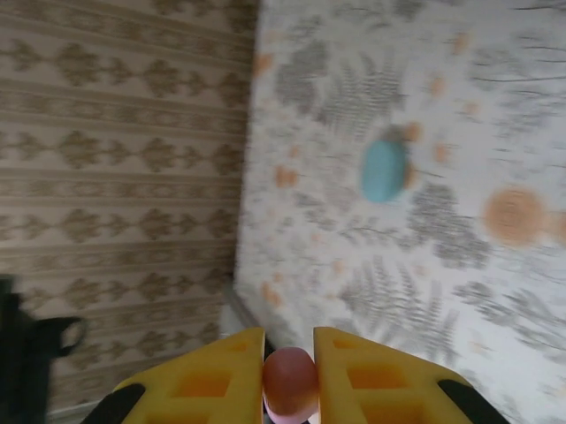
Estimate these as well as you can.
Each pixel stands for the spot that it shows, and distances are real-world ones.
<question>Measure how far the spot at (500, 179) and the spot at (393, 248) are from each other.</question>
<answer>120 mm</answer>
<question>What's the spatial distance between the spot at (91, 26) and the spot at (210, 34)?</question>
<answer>200 mm</answer>
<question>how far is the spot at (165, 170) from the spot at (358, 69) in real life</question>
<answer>446 mm</answer>
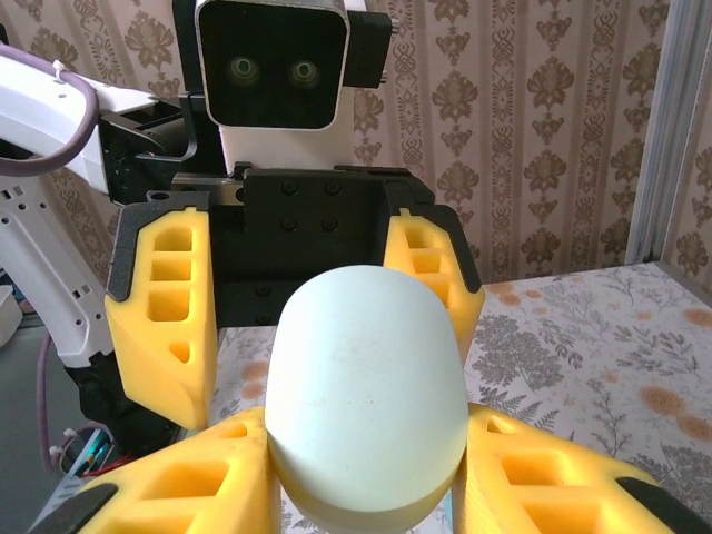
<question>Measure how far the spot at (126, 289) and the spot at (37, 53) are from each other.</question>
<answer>713 mm</answer>
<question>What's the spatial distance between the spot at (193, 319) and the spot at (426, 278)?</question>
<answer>70 mm</answer>
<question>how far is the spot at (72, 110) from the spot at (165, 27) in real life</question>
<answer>424 mm</answer>
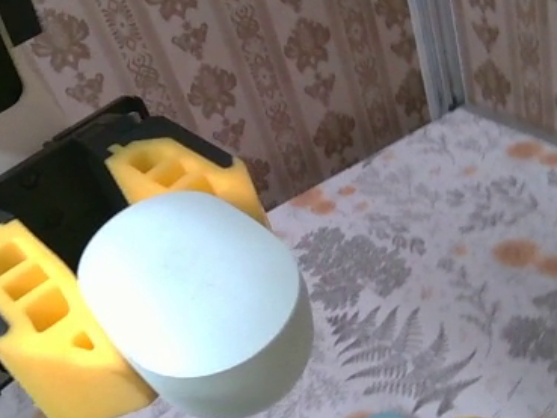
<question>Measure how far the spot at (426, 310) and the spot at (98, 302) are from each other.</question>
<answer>472 mm</answer>
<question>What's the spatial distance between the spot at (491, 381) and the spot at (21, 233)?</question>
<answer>420 mm</answer>
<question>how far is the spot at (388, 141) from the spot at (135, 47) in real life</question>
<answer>405 mm</answer>
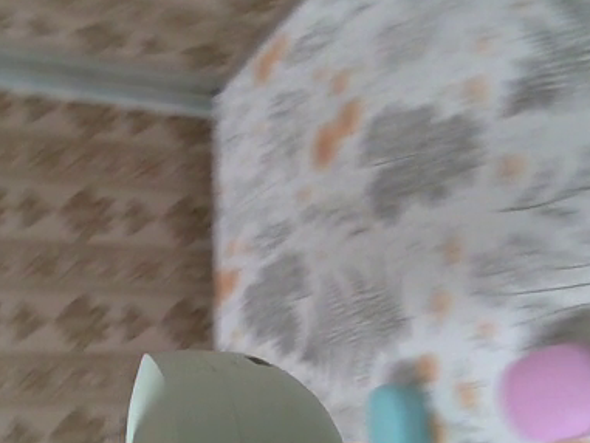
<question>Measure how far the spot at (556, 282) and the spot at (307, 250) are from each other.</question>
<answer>268 mm</answer>
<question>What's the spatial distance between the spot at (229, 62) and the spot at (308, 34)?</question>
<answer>238 mm</answer>
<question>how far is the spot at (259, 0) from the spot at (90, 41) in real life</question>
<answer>222 mm</answer>
